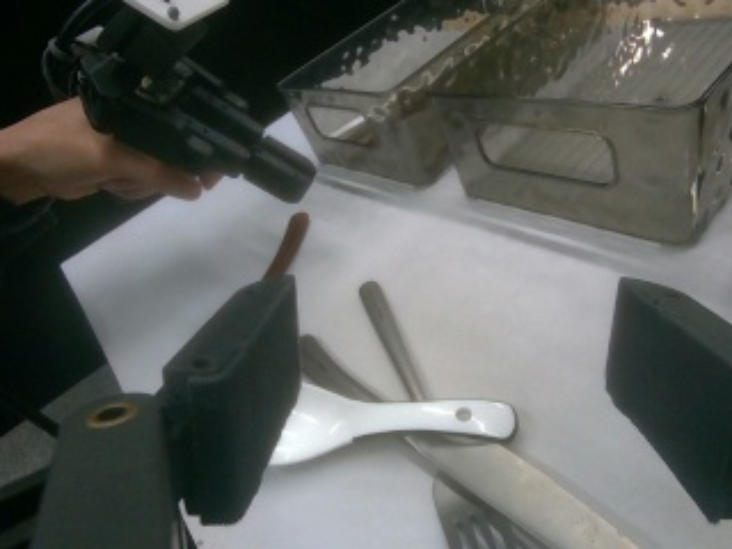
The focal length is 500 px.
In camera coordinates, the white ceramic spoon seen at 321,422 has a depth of 228 millimetres.
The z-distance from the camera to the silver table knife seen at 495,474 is 184 millimetres.
